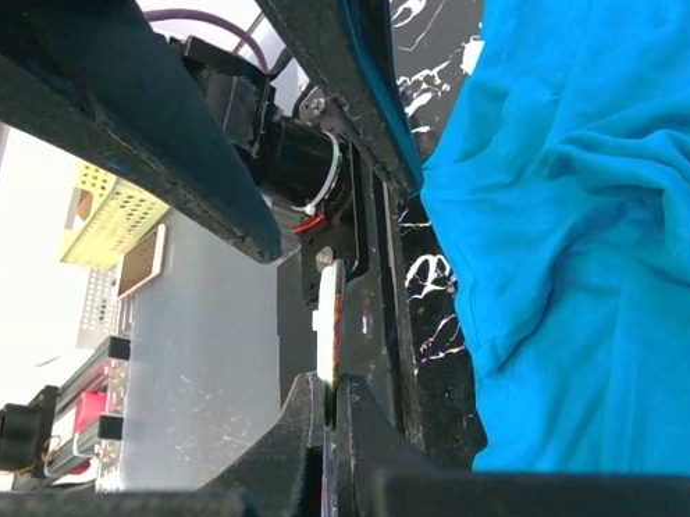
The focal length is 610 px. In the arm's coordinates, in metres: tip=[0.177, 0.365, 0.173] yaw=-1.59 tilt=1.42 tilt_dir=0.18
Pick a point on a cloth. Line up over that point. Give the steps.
Cloth: pixel (679, 167)
Spot straight below the gripper: (607, 450)
Error right in the picture ≈ 0.065 m
Error up in the picture ≈ 0.073 m
Picture right, in the arm's axes = (cos(yaw), sin(yaw)) = (cos(-1.59), sin(-1.59)) = (-0.019, -1.000)
Picture up, in the arm's axes = (-sin(yaw), cos(yaw)) = (1.000, -0.019)
Move = error right × picture right + error up × picture up = 0.065 × (-0.019, -1.000) + 0.073 × (1.000, -0.019) = (0.072, -0.066) m
New position = tip + move = (0.177, 0.365) + (0.072, -0.066) = (0.249, 0.299) m
Distance to move = √(0.072² + (-0.066)²) = 0.098 m
Lined up before the move (within 0.02 m)? 0.098 ≥ 0.02, so no
